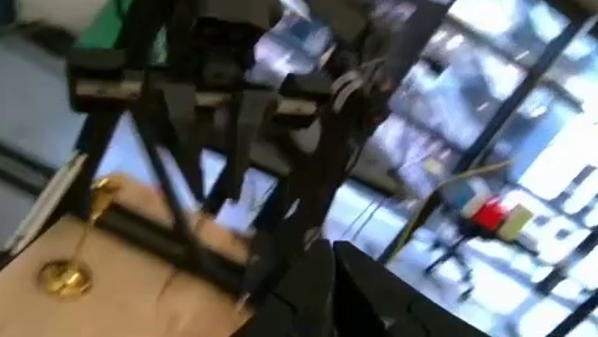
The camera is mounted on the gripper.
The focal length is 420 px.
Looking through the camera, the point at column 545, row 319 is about 3758 millimetres away.
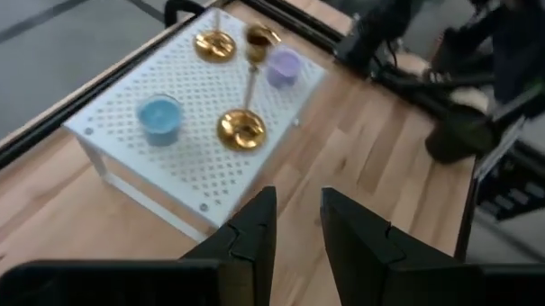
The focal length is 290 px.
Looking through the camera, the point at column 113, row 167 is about 494 millimetres away.
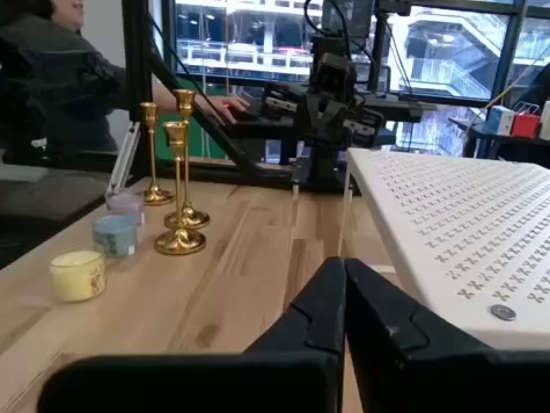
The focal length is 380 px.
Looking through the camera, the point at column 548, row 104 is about 2027 millimetres away.
